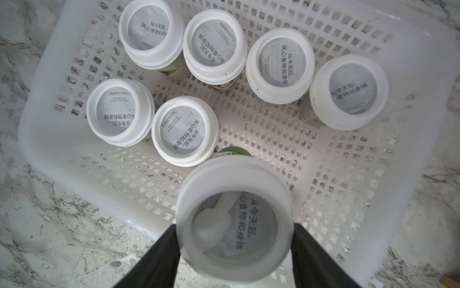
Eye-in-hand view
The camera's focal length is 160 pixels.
Prompt: need to line up on the white perforated basket near (50, 139), how much each way
Use a full sentence.
Response: Relative to where the gripper currently aims, the white perforated basket near (50, 139) lies 18 centimetres left and 2 centimetres up.

Prompt: In the approach direction, what's the distance between the fingertips and the white perforated basket near (50, 139)? Use a full sentence.
Response: For the fingertips to be even with the white perforated basket near (50, 139), the arm must advance 8 centimetres.

